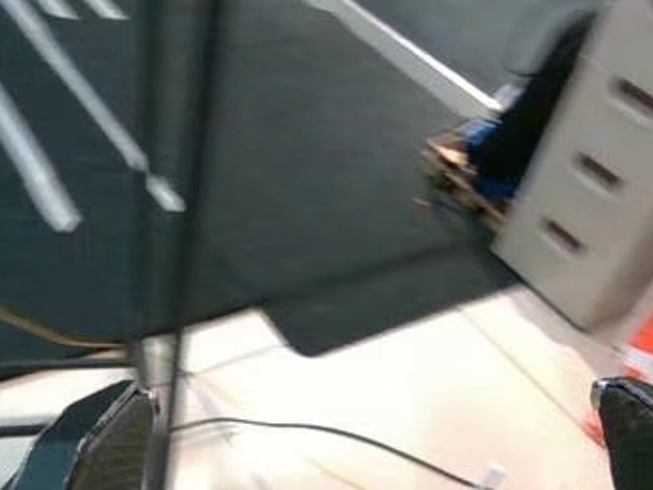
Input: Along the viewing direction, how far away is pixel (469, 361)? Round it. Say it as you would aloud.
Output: One hundred twenty-one centimetres.
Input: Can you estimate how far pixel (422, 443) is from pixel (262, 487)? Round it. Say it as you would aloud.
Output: Twenty-four centimetres.
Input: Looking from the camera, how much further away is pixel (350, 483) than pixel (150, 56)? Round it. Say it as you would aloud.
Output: Eighteen centimetres.
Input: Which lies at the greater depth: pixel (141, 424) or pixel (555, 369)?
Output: Pixel (555, 369).
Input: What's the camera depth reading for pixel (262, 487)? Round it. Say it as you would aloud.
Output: Ninety-seven centimetres.
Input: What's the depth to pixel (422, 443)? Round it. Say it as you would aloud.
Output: One hundred seven centimetres.
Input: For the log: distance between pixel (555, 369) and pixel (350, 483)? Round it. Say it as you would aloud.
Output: Forty-three centimetres.
